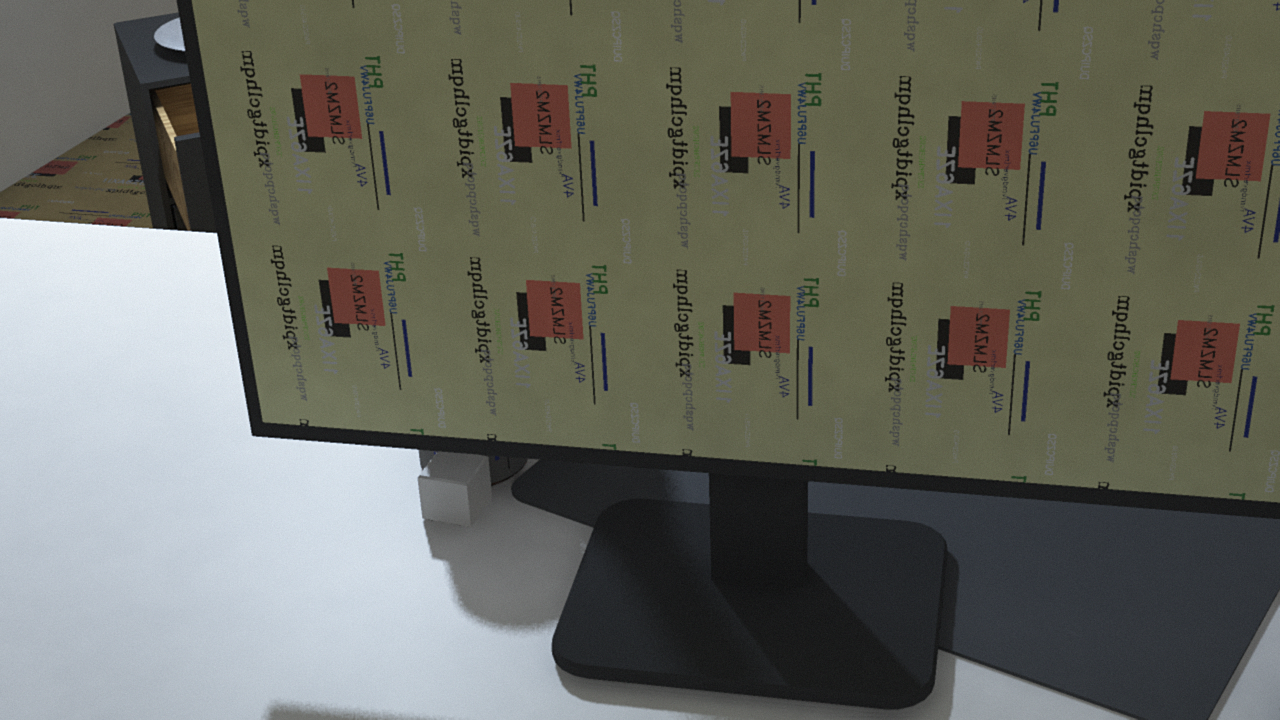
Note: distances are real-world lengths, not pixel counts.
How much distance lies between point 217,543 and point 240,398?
179 millimetres

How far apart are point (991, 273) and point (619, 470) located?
35.7 cm

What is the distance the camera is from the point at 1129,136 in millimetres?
903

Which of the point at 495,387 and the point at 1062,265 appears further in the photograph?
the point at 495,387

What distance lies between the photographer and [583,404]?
1.048 m

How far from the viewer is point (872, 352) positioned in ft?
3.259

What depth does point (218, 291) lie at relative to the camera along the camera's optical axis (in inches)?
58.18

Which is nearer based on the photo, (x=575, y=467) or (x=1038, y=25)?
(x=1038, y=25)

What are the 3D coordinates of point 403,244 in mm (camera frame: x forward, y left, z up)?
(1018, 131, 64)

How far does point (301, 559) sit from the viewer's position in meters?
1.161

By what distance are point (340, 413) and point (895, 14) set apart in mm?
408

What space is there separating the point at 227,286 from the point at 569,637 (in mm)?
282

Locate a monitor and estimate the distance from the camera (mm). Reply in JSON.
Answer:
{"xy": [762, 281], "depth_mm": 985}

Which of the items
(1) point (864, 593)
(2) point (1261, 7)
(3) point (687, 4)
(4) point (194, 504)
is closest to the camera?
(2) point (1261, 7)

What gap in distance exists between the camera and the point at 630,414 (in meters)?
1.045

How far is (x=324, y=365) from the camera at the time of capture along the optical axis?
1070 mm

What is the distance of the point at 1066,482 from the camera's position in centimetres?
101.1

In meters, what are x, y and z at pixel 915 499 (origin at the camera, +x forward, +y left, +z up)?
(1.187, -0.178, -0.090)
